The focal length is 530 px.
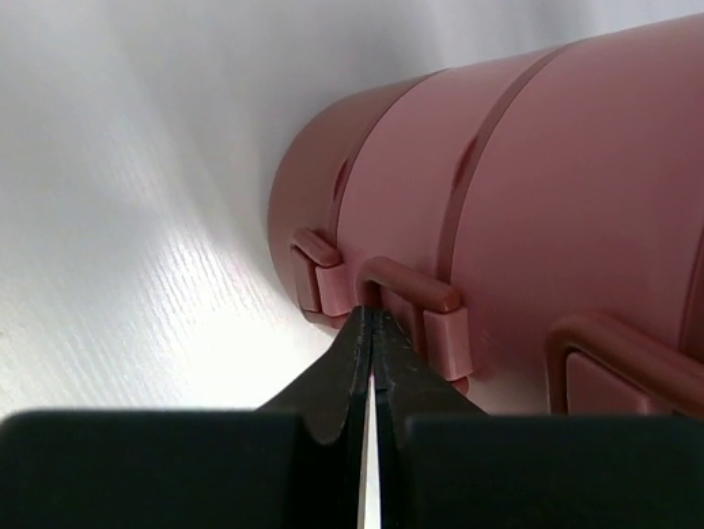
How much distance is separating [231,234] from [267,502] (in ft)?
0.818

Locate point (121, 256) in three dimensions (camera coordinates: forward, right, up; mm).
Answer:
(251, -106, 4)

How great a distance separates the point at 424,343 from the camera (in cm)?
13.0

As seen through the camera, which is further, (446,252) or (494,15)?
(494,15)

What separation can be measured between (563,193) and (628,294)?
2.5cm

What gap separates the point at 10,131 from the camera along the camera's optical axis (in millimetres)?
222

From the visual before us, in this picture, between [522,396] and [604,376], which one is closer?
[604,376]

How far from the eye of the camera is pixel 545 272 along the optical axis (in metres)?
0.105

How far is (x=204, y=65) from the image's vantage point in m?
0.252

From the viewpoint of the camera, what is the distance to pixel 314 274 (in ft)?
0.576

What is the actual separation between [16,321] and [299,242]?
139 millimetres

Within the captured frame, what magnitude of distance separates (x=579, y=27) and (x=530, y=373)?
34.1 centimetres

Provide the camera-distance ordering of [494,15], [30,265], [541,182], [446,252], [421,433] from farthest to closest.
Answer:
1. [494,15]
2. [30,265]
3. [446,252]
4. [541,182]
5. [421,433]

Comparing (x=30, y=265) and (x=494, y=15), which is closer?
(x=30, y=265)

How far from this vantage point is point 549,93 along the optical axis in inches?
4.72

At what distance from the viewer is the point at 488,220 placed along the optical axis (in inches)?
4.71

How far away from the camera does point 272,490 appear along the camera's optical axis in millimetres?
32

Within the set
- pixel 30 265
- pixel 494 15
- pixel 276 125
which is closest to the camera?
pixel 30 265

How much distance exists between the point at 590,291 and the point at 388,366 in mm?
40

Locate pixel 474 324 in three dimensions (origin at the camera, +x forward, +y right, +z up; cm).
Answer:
(12.2, 2.9, -1.4)

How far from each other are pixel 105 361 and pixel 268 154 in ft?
0.416

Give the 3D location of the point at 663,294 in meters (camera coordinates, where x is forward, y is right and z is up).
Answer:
(0.085, 0.052, -0.005)

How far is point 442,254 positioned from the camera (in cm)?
13.2
